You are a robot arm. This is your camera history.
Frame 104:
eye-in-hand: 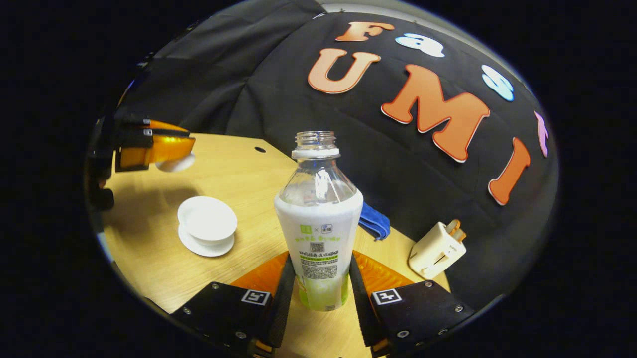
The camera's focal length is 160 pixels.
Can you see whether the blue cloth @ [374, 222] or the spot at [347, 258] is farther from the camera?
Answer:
the blue cloth @ [374, 222]
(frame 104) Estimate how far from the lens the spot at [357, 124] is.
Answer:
495 millimeters
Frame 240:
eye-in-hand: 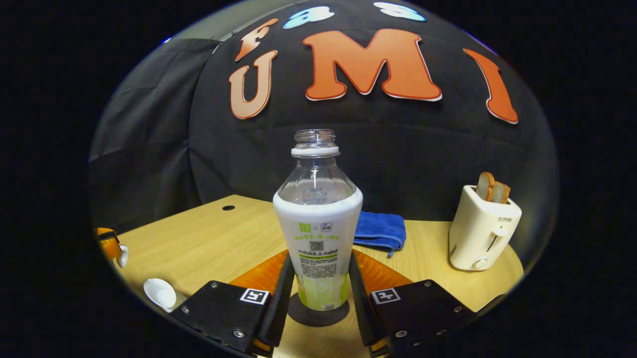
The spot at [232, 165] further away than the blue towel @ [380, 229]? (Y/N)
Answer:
Y
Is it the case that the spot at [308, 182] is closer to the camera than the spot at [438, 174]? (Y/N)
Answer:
Y
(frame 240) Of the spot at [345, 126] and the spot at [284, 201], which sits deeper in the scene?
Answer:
the spot at [345, 126]
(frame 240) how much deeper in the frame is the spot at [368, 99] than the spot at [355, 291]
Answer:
225 millimeters
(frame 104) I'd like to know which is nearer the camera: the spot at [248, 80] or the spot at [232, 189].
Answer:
the spot at [232, 189]
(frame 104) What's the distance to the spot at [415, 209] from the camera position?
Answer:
472 millimeters
